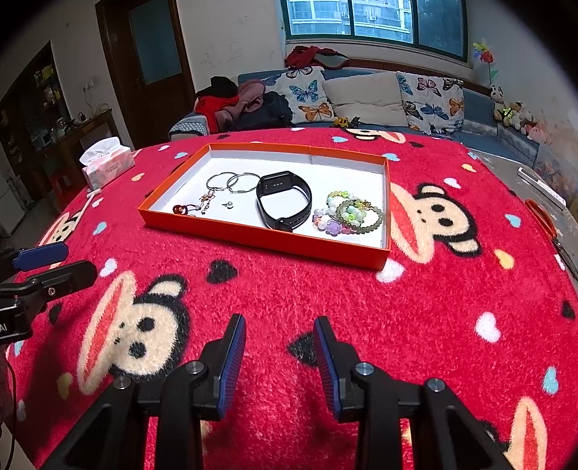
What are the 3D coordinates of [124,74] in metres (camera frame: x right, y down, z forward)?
(-1.621, -1.684, 1.665)

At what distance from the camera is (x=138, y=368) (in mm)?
157

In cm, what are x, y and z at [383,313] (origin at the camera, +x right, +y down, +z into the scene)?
(8.1, 6.5, 19.0)

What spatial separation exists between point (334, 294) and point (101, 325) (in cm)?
24.1

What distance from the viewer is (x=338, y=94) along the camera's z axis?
156.2 centimetres

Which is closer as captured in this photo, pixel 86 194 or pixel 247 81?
pixel 86 194

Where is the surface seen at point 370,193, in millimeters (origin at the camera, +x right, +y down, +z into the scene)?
(108, -57, 313)

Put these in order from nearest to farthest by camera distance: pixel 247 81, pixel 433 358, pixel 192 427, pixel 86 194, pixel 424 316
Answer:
pixel 192 427
pixel 433 358
pixel 424 316
pixel 86 194
pixel 247 81

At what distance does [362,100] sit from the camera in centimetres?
155.2

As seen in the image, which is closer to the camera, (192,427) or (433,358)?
(192,427)

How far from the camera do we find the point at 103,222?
327 millimetres

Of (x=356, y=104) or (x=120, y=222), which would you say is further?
(x=356, y=104)

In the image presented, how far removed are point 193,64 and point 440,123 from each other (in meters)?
2.06

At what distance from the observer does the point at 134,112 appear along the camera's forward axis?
1.99 metres

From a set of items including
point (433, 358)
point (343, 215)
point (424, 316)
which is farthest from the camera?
point (343, 215)

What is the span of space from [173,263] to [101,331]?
112mm

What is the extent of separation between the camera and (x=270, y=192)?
318 mm

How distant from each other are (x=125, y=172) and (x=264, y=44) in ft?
5.96

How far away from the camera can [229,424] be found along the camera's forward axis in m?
0.13

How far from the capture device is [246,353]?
0.560ft

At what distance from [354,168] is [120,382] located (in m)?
0.37

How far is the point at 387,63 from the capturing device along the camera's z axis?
1644 mm

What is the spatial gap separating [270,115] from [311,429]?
5.045ft
